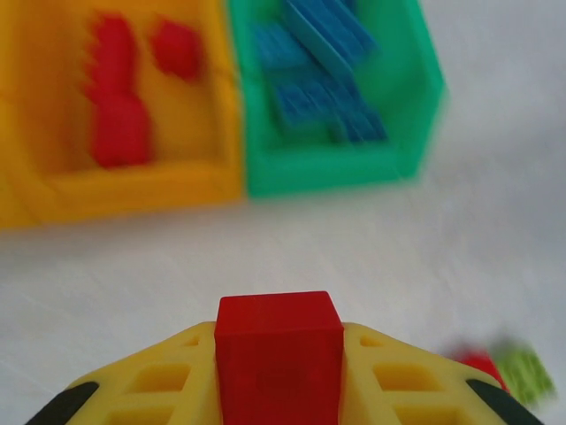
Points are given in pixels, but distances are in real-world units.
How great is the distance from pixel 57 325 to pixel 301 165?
184 mm

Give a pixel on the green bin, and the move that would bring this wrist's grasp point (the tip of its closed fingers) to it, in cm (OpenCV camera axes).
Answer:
(341, 168), offset (4.0, -6.4, 12.8)

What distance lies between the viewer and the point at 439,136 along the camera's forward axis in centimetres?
28.8

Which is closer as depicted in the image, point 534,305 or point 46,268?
point 46,268

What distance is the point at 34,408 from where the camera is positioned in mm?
207

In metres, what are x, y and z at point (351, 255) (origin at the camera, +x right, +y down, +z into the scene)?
(0.054, 0.030, 0.254)

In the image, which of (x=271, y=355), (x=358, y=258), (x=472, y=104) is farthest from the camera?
(x=472, y=104)

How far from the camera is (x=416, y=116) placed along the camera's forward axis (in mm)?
221

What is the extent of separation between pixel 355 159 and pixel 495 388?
0.173 m

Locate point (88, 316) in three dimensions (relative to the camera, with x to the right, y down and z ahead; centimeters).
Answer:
(-12.2, 6.6, 22.2)

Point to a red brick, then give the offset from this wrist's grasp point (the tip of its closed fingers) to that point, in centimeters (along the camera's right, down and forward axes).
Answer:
(279, 341), offset (-0.1, -0.6, -1.4)

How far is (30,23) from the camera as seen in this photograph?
19.4 centimetres

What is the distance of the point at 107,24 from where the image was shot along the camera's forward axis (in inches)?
9.35

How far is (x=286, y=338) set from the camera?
0.257ft

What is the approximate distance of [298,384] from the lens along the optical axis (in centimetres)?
8.1

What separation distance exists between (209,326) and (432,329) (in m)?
0.215

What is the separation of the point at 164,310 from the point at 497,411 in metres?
0.209

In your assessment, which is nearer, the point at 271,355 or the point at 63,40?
the point at 271,355

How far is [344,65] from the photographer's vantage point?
238 mm
